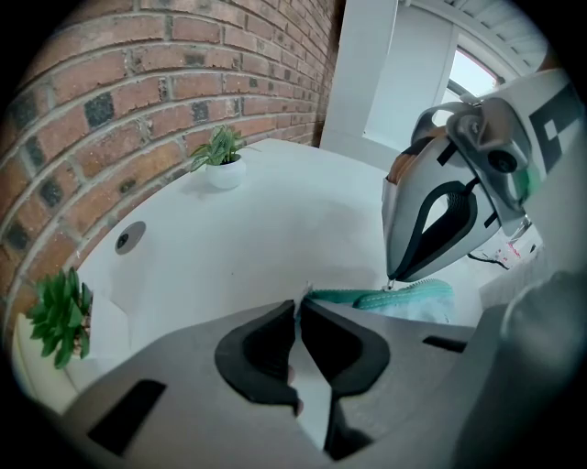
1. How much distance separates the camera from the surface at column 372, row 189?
Approximately 259 millimetres.
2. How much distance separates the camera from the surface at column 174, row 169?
Approximately 210 millimetres.
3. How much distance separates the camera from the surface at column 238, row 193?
Approximately 201 millimetres.
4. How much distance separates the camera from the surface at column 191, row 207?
Approximately 172 millimetres.
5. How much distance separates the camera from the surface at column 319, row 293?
Approximately 118 millimetres.
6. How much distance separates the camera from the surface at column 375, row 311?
Approximately 104 millimetres.
